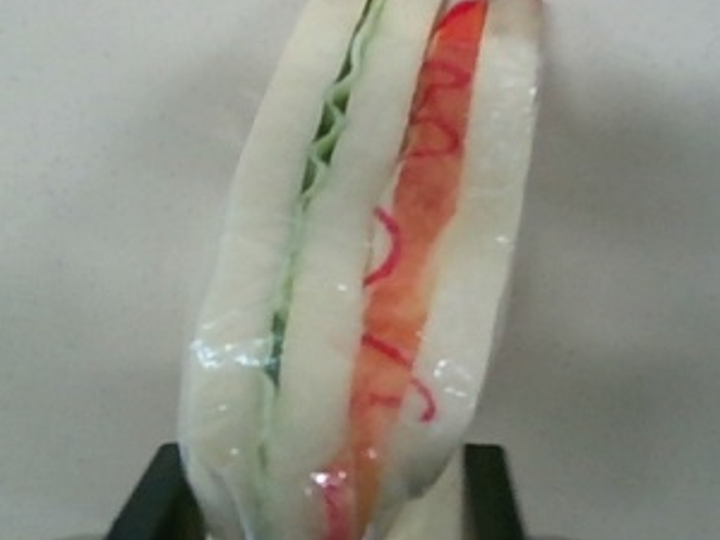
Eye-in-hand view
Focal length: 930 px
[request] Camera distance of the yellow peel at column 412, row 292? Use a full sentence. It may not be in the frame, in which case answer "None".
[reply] None
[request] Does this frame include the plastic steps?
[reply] no
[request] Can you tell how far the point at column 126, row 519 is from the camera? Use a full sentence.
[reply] Relative to the camera, the point at column 126, row 519 sits at a depth of 5.3 inches.
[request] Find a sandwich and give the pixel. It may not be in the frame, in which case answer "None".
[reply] column 363, row 322
